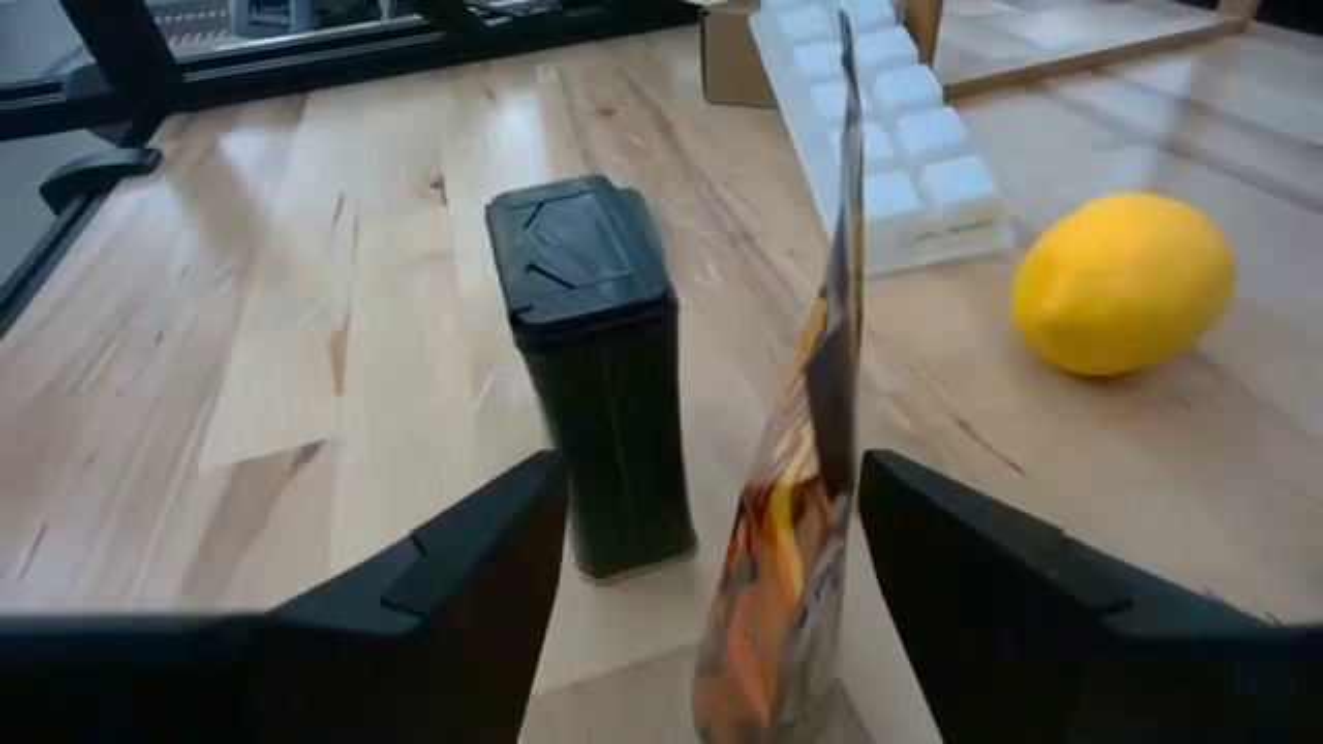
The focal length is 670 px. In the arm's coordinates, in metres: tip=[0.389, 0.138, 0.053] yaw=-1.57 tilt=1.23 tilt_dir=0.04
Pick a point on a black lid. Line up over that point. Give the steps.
Black lid: pixel (575, 246)
Spot straight below the gripper: (741, 669)
Offset right in the image ≈ -0.025 m
Offset up in the image ≈ 0.048 m
Image right, in the arm's axes = (cos(yaw), sin(yaw)) = (cos(-1.57), sin(-1.57)) = (0.001, -1.000)
Image up, in the arm's axes = (-sin(yaw), cos(yaw)) = (1.000, 0.001)
Move = offset right * image right + offset up * image up = -0.025 * (0.001, -1.000) + 0.048 * (1.000, 0.001) = (0.048, 0.025) m
Target = tip + move = (0.389, 0.138) + (0.048, 0.025) = (0.437, 0.163) m
Length of the move = sqrt(0.048^2 + 0.025^2) = 0.054 m
Lined up already (within 0.02 m)? 0.054 >= 0.02, so no
